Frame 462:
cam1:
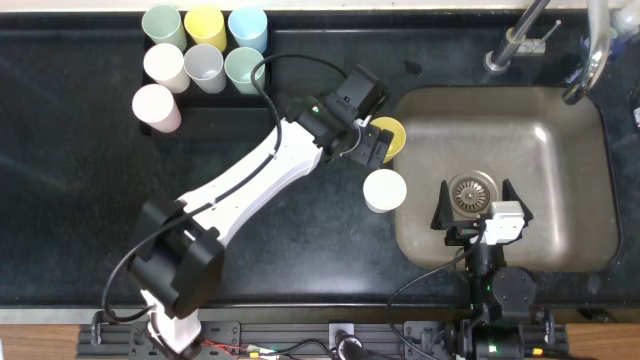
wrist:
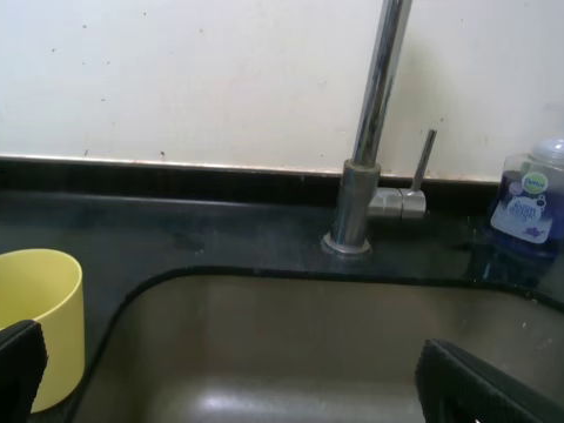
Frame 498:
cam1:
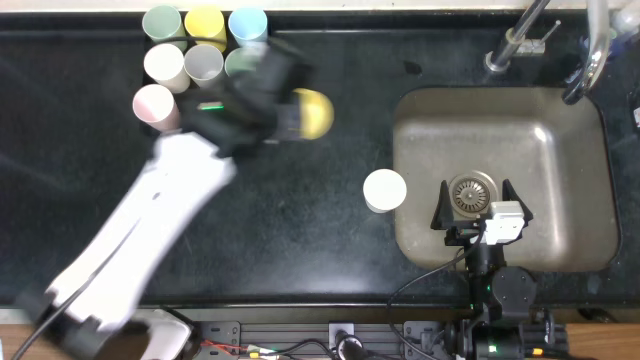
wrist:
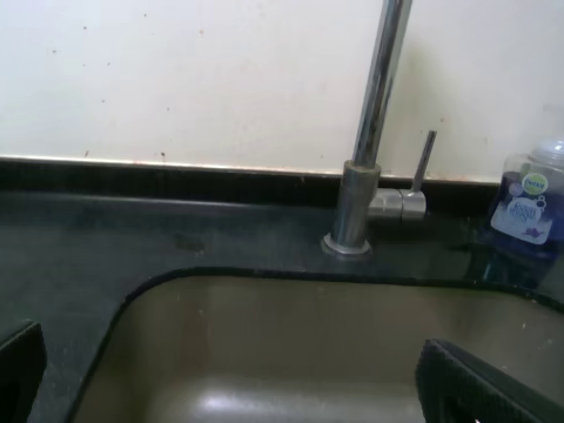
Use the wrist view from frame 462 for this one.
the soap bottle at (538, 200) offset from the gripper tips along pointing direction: 28cm
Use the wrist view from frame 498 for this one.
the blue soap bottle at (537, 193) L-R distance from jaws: right 29cm
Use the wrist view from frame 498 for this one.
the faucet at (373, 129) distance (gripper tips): 31cm
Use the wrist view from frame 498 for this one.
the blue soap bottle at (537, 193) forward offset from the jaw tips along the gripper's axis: 29cm
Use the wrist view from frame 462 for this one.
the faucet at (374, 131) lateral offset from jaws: right 11cm
